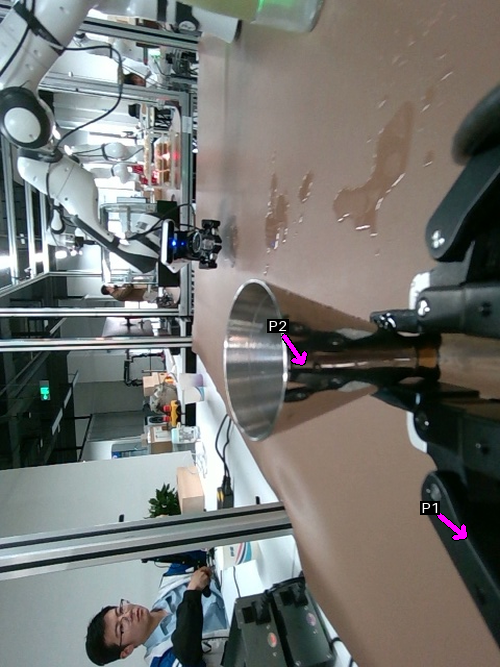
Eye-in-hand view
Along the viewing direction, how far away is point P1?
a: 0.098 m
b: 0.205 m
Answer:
a
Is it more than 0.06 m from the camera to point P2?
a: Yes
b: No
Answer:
a
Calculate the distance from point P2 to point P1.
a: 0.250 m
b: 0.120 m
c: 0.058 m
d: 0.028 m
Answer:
c
